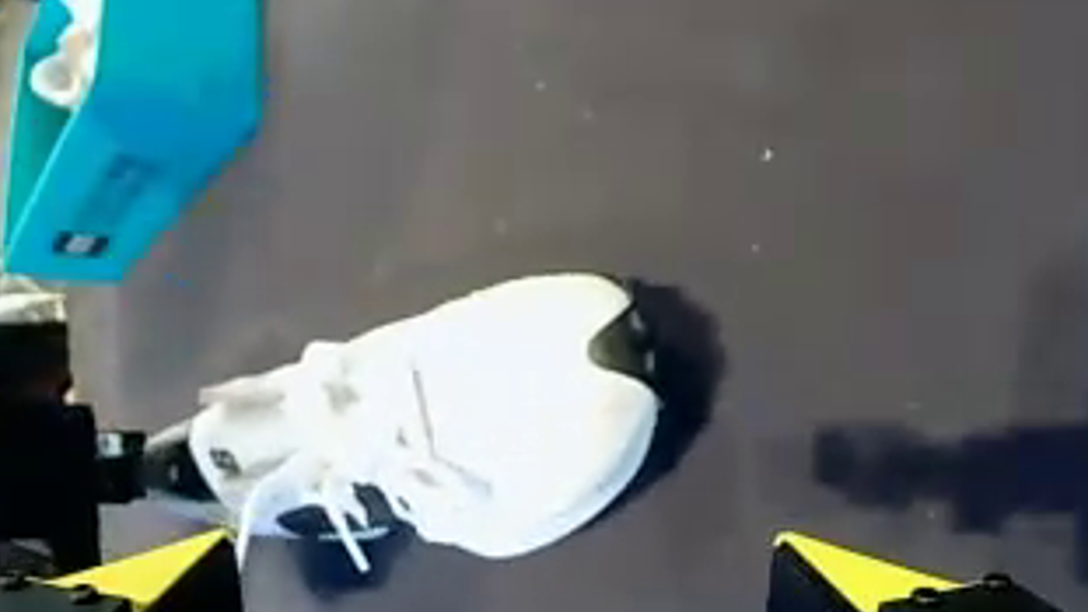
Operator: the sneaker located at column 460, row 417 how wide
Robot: Just about 0.092m.
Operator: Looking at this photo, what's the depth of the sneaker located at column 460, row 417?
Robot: Roughly 0.261m.
